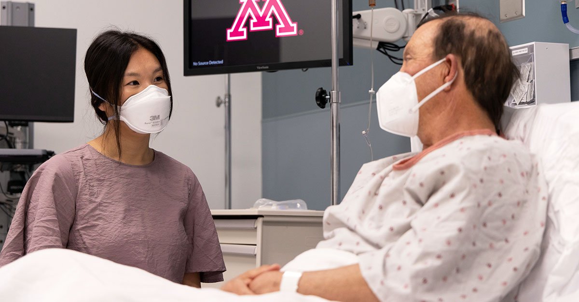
Find the depth of the white n95 respirator mask @ [403, 102].
1. 1.13 meters 2. 2.00 meters
Answer: 2.
